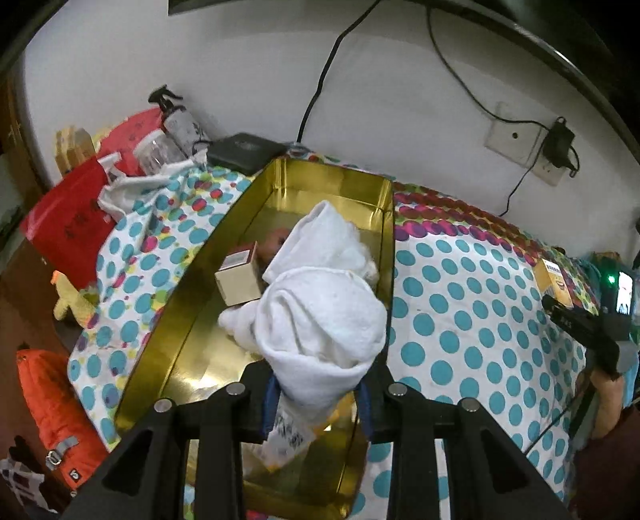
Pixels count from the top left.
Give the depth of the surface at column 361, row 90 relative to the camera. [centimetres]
Around 29.4 cm
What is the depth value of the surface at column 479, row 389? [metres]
Around 0.180 m
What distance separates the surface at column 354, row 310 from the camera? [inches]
Around 3.2 in
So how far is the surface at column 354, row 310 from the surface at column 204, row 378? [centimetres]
Around 15.3 cm
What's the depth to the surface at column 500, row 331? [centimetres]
Around 21.9 cm
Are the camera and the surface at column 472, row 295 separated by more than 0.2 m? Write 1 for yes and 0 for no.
1
